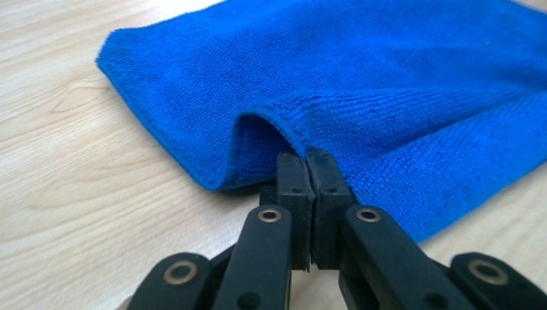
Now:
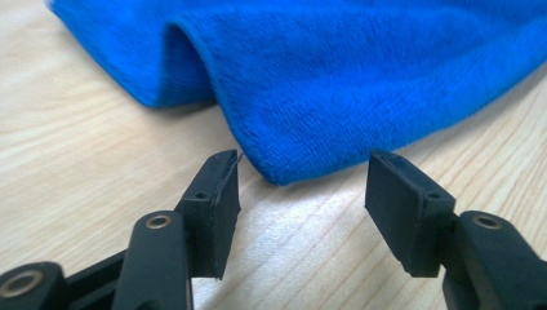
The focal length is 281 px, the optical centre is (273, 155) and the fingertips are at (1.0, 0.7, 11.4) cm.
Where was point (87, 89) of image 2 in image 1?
[134, 159]
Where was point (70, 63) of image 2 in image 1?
[116, 126]
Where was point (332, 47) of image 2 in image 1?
[395, 132]
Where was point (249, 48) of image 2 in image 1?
[320, 133]
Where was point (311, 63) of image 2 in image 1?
[371, 145]
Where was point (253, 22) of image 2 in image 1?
[332, 109]
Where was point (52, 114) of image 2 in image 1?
[97, 187]
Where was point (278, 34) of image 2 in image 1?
[352, 123]
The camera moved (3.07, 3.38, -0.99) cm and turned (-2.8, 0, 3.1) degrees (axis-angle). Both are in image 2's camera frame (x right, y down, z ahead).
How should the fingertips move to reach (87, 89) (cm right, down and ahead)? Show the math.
Match in image 1: (134, 159)
Lens distortion: small
With the camera's turn undone = (134, 159) rotated by (2.8, 0, -3.1) degrees = (134, 153)
Parallax in y = 153 − 89 = 64 px
Pixels from centre = 153 − 155 = -2 px
Depth = (focal length × move down − pixels from centre × move ahead) ÷ parallax = (281 × 3.38 − (-2) × (-0.99)) ÷ 64 = (949.78 − 1.98) ÷ 64 = 947.8 ÷ 64 = 14.8 cm
Right of the camera ≈ -10.0 cm
Down from the camera ≈ -3.5 cm
Offset = (right, down, depth) − fingertips = (-10.0, -3.5, 14.8) − (1.0, 0.7, 11.4) = (-11.0, -4.2, 3.4) cm
Would the fingertips close on that exact spot? no
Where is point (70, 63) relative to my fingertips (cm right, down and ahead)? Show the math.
Match in image 1: (116, 126)
Lens distortion: small
With the camera's turn undone = (116, 126) rotated by (2.8, 0, -3.1) degrees = (113, 121)
Parallax in y = 121 − 63 = 58 px
Pixels from centre = 121 − 155 = -34 px
Depth = (focal length × move down − pixels from centre × move ahead) ÷ parallax = (281 × 3.38 − (-34) × (-0.99)) ÷ 58 = (949.78 − 33.66) ÷ 58 = 916.12 ÷ 58 = 15.8 cm
Right of the camera ≈ -11.6 cm
Down from the camera ≈ -5.2 cm
Offset = (right, down, depth) − fingertips = (-11.6, -5.2, 15.8) − (1.0, 0.7, 11.4) = (-12.6, -5.9, 4.4) cm
Would the fingertips close on that exact spot? no
